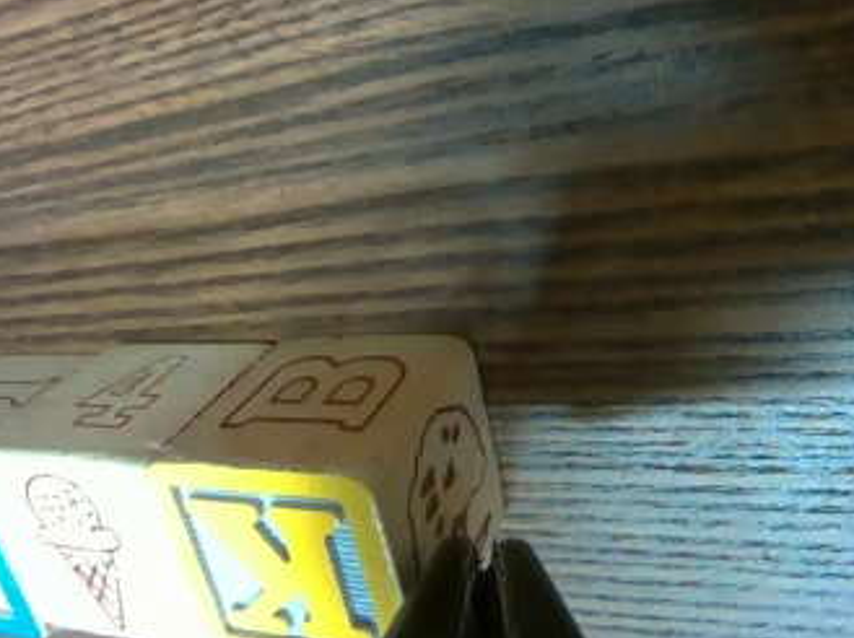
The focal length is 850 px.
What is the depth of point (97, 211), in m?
0.121
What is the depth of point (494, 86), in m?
0.094
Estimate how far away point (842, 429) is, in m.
0.097
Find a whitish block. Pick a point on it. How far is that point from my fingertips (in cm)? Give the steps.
Where the fingertips would meet: pixel (479, 585), depth ≈ 9.5 cm
Whitish block: pixel (58, 470), depth ≈ 9.7 cm
Ahead = object depth − fingertip depth = 9.7 − 9.5 = 0.2 cm
Right of the fingertips ≈ -4.9 cm
Down from the fingertips ≈ -1.2 cm
Straight-line distance = √(ahead² + right² + down²) = √(0.2² + (-4.9)² + (-1.2)²) = 5.0 cm
